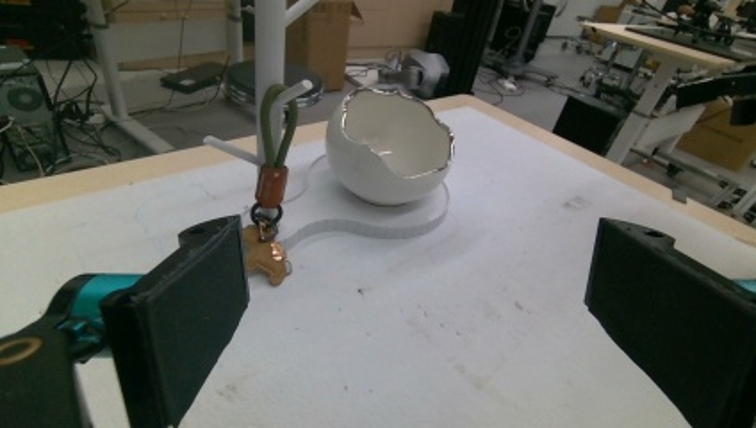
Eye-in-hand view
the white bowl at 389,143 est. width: 12.5 cm.
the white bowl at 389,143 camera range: 45.0 cm.
